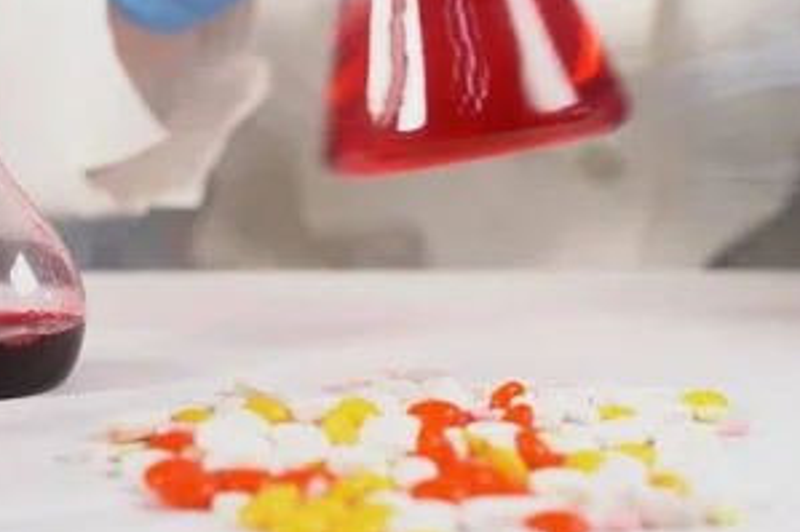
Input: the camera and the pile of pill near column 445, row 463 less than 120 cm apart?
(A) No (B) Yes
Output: (B) Yes
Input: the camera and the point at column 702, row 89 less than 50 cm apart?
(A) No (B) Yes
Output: (A) No
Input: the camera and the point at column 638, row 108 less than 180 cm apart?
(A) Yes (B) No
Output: (A) Yes
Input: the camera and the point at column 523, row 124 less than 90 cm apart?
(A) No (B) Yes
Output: (B) Yes
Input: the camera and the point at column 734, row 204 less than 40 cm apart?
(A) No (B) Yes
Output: (A) No
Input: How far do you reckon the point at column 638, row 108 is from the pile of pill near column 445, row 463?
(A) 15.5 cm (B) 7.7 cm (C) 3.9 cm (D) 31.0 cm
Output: (D) 31.0 cm
